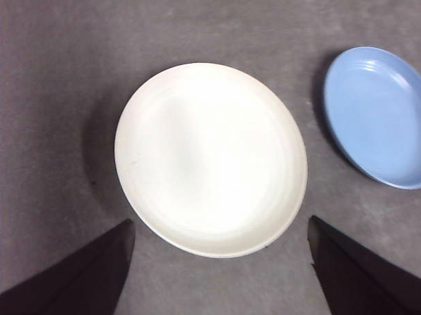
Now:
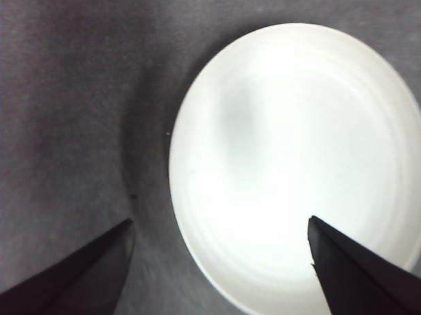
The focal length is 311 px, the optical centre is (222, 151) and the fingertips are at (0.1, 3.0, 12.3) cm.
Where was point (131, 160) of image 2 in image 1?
[90, 159]
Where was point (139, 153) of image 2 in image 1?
[96, 154]
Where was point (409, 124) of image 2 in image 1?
[287, 127]
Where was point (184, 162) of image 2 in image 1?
[126, 156]
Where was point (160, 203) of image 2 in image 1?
[112, 186]
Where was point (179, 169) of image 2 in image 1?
[123, 161]
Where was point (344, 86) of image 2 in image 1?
[240, 102]
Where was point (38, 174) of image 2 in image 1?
[25, 171]
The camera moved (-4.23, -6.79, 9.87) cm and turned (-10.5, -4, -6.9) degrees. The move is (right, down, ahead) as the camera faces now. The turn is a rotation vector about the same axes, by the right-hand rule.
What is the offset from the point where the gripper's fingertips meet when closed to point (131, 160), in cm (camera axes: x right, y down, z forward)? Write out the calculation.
In image 1: (90, 159)
Lens distortion: small
Corrected for the turn = (90, 159) rotated by (10.5, 4, 6.9) degrees = (116, 88)
Parallax in y = 88 - 160 = -72 px
Pixels from centre = 88 - 151 = -63 px
Depth = (focal length * move down - pixels from centre * move ahead) / parallax = (311 * (-6.79) - (-63) * 9.87) / (-72) = (-2111.69 - (-621.81)) / (-72) = -1489.88 / (-72) = 20.7 cm
Right of the camera = (x - centre x) * depth / focal length = (131 - 222) * 20.7 / 311 = -6.1 cm
Down from the camera = (y - centre y) * depth / focal length = (160 - 151) * 20.7 / 311 = 0.6 cm
From the fingertips = (right, down, depth) - fingertips = (-6.1, 0.6, 20.7) - (0.1, 3.0, 12.3) = (-6.2, -2.4, 8.4) cm
Between the fingers? no
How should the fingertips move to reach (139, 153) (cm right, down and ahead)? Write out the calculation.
In image 1: (96, 154)
Lens distortion: small
Corrected for the turn = (96, 154) rotated by (10.5, 4, 6.9) degrees = (122, 83)
Parallax in y = 83 - 153 = -70 px
Pixels from centre = 83 - 151 = -68 px
Depth = (focal length * move down - pixels from centre * move ahead) / parallax = (311 * (-6.79) - (-68) * 9.87) / (-70) = (-2111.69 - (-671.16)) / (-70) = -1440.53 / (-70) = 20.6 cm
Right of the camera = (x - centre x) * depth / focal length = (139 - 222) * 20.6 / 311 = -5.5 cm
Down from the camera = (y - centre y) * depth / focal length = (153 - 151) * 20.6 / 311 = 0.1 cm
From the fingertips = (right, down, depth) - fingertips = (-5.5, 0.1, 20.6) - (0.1, 3.0, 12.3) = (-5.6, -2.9, 8.3) cm
Between the fingers? no
